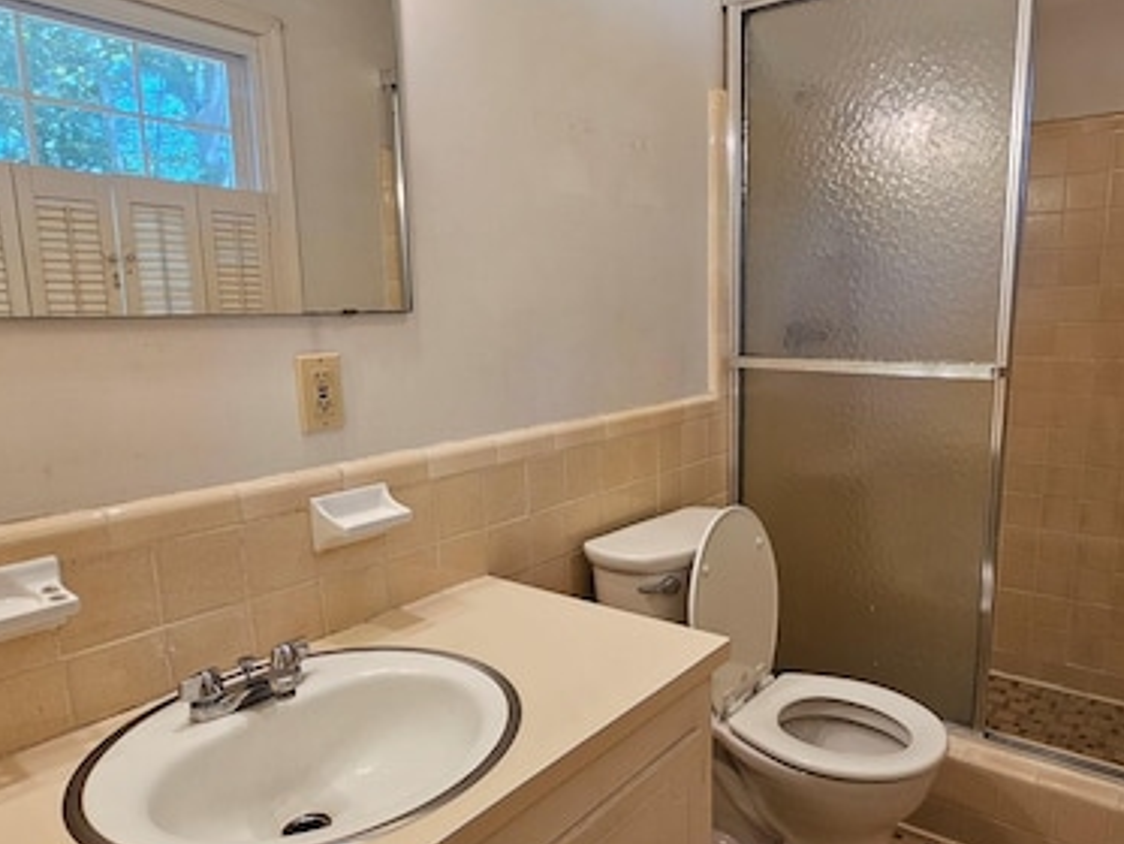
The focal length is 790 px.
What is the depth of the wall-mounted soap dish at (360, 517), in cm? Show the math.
Endpoints: (311, 539), (411, 510)
Physical size ≈ 15.6 cm
Size in pixels = √((411 − 311)² + (539 − 510)²) = 104 px
Distance from the camera = focal length × physical size / size in pixels = 790 × 15.6 / 104 = 118.5 cm
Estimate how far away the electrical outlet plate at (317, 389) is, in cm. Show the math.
Endpoints: (317, 352), (323, 434)
Physical size ≈ 12.2 cm
Size in pixels = √((323 − 317)² + (434 − 352)²) = 82 px
Distance from the camera = focal length × physical size / size in pixels = 790 × 12.2 / 82 = 117.5 cm
